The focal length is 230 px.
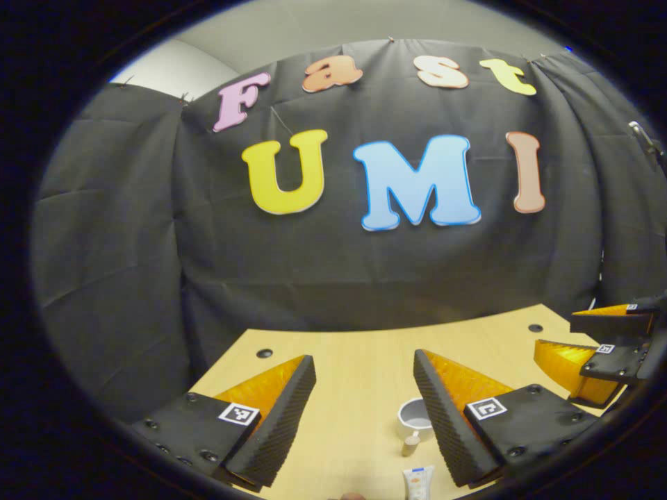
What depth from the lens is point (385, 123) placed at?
0.58m

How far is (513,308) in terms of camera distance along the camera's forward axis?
1.875ft

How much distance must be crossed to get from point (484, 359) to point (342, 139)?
0.81m

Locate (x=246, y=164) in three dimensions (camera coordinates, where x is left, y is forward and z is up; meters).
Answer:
(0.319, 0.700, 0.343)

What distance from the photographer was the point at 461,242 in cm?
59.0

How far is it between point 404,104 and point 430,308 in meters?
0.77

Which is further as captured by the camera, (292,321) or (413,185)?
(292,321)

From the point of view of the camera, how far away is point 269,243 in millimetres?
728

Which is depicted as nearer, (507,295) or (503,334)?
(503,334)

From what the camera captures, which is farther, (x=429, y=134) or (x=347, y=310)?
(x=347, y=310)

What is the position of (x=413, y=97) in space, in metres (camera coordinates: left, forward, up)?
(-0.243, 0.534, 0.579)

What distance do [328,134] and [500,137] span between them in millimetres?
570

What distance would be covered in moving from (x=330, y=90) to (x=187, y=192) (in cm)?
72.2

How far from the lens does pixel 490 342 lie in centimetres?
43.8

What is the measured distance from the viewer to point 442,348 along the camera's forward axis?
47.0 centimetres

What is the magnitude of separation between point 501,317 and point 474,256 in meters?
0.25

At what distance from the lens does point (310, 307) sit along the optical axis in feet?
2.43

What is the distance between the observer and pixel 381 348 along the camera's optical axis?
1.717ft

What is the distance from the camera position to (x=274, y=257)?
28.90 inches

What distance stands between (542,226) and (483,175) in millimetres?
292

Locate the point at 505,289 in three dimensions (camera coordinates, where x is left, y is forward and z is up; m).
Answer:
(-0.577, 0.576, -0.153)
